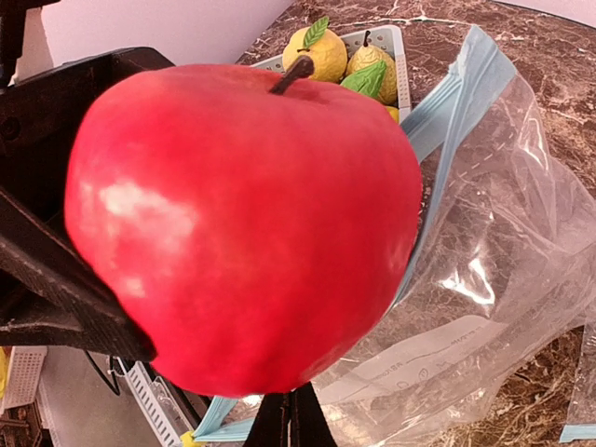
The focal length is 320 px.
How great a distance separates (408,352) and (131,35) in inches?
26.79

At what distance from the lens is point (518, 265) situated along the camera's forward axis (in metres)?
0.23

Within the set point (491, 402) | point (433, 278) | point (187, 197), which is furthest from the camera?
point (433, 278)

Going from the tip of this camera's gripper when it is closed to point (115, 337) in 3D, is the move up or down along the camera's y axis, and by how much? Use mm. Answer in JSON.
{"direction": "up", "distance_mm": 32}

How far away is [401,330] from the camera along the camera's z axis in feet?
0.89

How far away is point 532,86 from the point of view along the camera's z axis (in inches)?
11.12

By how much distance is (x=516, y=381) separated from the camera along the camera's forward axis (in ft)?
0.66

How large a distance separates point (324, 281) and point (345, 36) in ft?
1.27

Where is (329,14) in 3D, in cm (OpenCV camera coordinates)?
(7.9, -41.4, 53.6)

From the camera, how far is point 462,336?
9.33 inches

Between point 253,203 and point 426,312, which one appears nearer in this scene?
point 253,203

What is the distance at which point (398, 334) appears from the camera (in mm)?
271

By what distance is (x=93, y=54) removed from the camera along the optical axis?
468 millimetres

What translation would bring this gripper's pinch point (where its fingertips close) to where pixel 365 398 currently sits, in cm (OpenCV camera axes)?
(6.9, 10.6, 16.2)

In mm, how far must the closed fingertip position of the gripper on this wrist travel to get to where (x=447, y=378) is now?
210

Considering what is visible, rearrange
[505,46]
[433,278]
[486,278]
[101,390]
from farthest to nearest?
[101,390] > [505,46] > [433,278] > [486,278]

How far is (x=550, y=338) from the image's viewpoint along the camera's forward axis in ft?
0.65

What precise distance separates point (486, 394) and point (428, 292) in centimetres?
11.0

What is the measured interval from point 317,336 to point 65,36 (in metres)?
0.66

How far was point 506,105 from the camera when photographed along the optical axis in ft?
0.92

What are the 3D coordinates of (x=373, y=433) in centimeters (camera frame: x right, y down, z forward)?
(7.7, 19.1, 24.1)

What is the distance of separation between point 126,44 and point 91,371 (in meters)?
0.63

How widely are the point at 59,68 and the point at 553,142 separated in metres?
0.40

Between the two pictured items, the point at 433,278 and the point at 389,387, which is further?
the point at 433,278

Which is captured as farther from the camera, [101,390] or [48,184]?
[101,390]

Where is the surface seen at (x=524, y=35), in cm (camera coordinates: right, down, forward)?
(32.9, -26.3, 30.7)

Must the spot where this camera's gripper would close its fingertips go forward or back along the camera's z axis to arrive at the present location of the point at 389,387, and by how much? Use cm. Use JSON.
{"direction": "forward", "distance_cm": 15.5}
